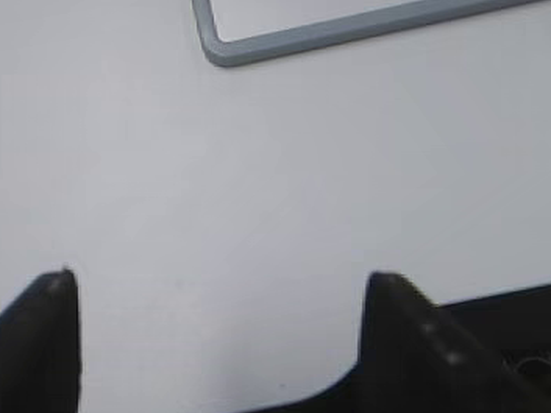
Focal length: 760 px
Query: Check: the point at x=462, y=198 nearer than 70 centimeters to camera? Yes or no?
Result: Yes
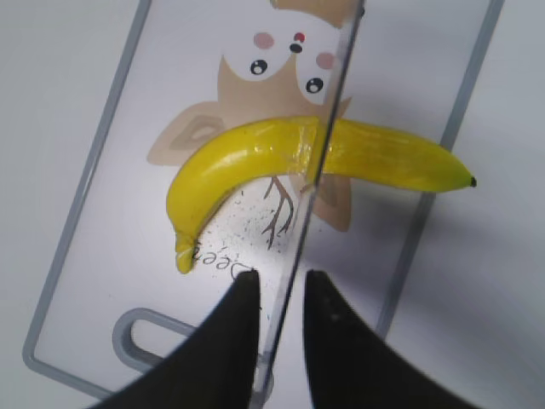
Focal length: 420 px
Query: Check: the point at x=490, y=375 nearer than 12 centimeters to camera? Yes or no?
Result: No
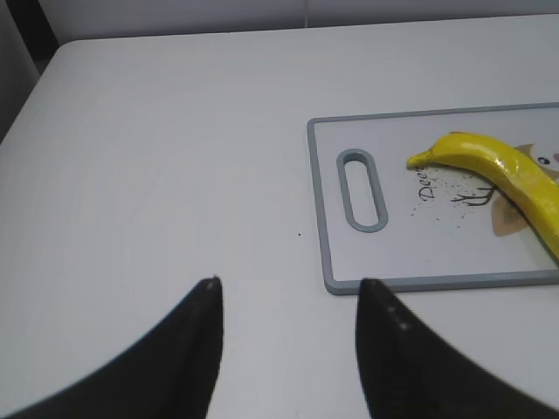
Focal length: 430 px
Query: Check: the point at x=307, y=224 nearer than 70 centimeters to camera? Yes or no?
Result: Yes
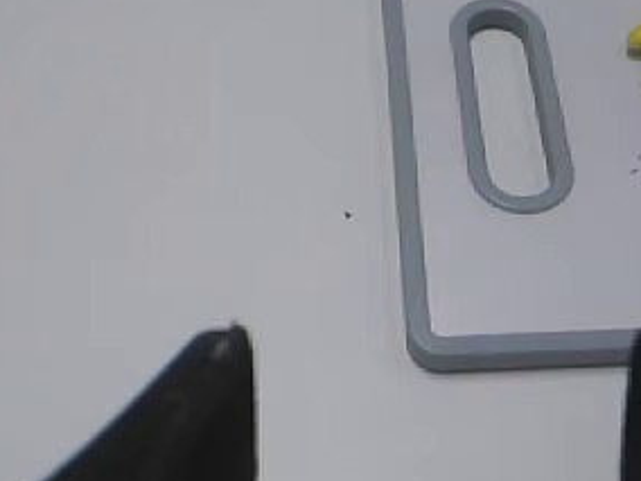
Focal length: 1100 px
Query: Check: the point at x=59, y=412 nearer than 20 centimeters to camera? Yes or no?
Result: No
